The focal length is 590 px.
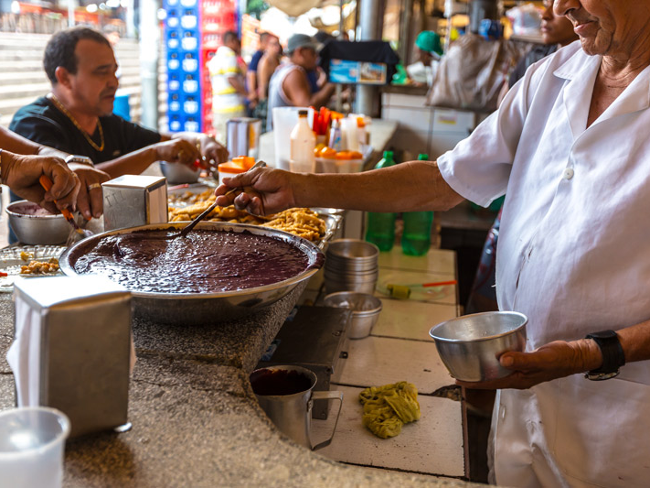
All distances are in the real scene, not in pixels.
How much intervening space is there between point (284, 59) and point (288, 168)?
5.07 meters

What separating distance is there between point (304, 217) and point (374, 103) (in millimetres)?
4394

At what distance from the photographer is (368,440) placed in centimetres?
185

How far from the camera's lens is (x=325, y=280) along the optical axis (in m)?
3.08

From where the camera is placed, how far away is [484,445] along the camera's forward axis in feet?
9.90

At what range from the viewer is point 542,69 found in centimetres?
168

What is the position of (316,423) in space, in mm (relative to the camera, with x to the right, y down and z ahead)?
(-26, 558, 1833)

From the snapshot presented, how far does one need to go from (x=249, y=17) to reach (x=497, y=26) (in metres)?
9.26

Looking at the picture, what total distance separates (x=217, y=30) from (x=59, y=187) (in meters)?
7.94

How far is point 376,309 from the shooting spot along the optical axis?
259 centimetres

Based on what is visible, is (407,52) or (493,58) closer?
(493,58)

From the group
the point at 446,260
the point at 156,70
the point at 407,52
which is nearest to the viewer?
the point at 446,260

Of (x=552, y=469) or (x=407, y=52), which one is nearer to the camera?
(x=552, y=469)

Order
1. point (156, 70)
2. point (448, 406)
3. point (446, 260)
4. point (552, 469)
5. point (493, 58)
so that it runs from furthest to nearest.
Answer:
point (156, 70), point (493, 58), point (446, 260), point (448, 406), point (552, 469)

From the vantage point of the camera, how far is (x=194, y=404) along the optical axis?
104 centimetres

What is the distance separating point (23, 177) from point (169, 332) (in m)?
0.71

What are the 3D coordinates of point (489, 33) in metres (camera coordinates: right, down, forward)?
(1.61, -2.06, 5.75)

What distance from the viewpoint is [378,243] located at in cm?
396

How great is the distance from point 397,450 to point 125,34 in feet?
55.1

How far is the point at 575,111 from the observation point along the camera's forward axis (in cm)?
151

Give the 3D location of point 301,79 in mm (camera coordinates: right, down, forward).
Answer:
(-224, -1551, 5550)

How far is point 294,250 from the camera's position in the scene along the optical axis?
1572 millimetres
